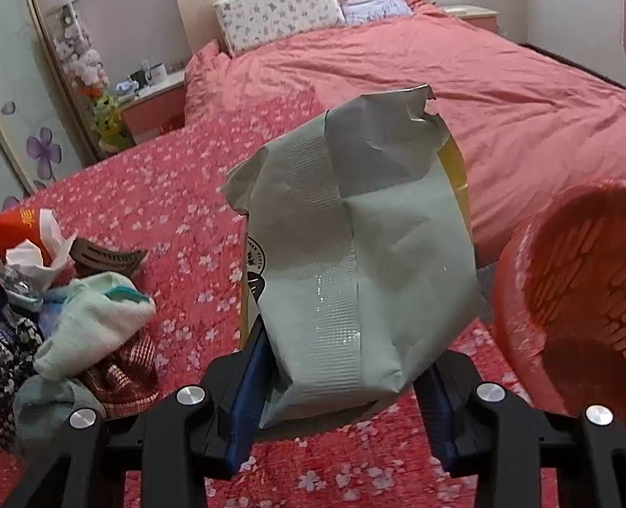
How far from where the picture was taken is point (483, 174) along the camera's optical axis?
0.65 meters

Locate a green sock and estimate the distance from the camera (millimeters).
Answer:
[94, 327], 171 millimeters

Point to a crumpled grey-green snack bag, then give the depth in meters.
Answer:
(362,260), 0.101 meters

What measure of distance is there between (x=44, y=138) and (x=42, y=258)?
71.47 inches

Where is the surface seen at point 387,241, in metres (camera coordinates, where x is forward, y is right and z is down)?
(0.097, 0.019, -0.003)

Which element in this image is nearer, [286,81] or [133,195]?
[133,195]

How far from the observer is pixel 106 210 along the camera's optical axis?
36.3 centimetres

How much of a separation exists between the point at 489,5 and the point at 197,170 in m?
2.79

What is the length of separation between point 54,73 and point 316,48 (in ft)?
5.19

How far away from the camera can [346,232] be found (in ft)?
0.35

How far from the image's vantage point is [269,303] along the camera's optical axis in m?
0.11

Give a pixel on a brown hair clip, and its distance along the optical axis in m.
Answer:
(106, 257), 0.289 m

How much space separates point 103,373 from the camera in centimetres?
17.7

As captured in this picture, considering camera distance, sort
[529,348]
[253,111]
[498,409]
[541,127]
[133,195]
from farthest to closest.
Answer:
1. [541,127]
2. [253,111]
3. [133,195]
4. [529,348]
5. [498,409]

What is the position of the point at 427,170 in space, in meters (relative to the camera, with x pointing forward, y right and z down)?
(0.105, 0.033, -0.024)

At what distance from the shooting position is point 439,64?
1.15 m

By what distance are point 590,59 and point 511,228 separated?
7.739 ft

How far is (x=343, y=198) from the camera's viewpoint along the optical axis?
108mm

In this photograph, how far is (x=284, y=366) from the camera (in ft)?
0.30

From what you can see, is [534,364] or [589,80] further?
[589,80]
